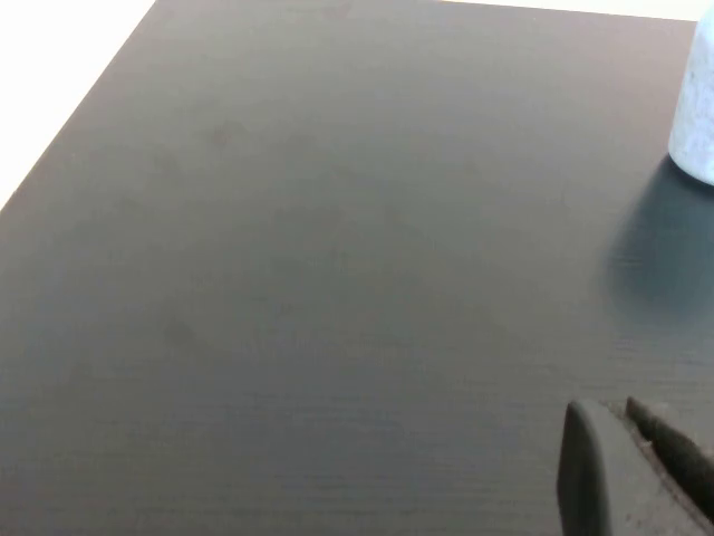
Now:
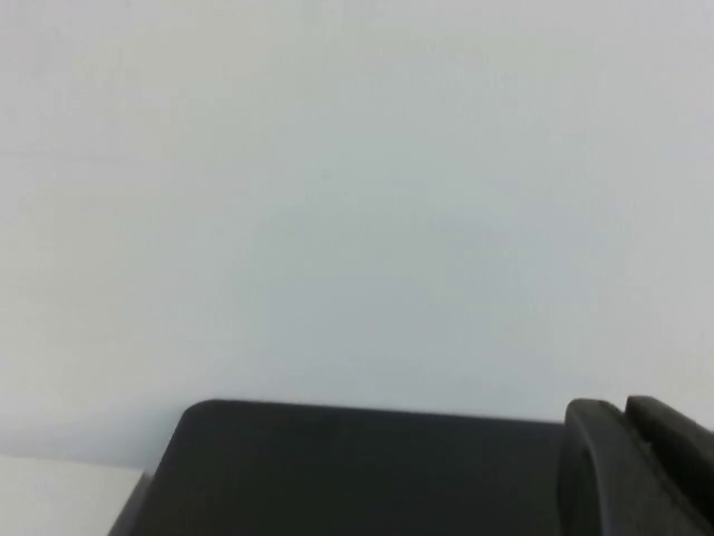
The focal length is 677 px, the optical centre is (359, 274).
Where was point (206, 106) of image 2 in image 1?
out of view
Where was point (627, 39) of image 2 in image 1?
out of view
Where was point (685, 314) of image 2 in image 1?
out of view
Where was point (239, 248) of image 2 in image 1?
out of view
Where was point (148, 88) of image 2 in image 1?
out of view
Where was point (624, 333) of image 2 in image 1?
out of view
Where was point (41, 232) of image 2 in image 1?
out of view
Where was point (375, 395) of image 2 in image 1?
out of view
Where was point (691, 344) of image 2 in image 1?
out of view
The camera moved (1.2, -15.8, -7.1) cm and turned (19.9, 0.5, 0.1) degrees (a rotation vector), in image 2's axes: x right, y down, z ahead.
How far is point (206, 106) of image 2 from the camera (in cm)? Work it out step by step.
In image 1: out of view, so can't triangulate
Estimated depth ≈ 53.5 cm
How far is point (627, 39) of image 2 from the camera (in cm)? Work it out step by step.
In image 1: out of view, so can't triangulate
Estimated depth ≈ 52.9 cm
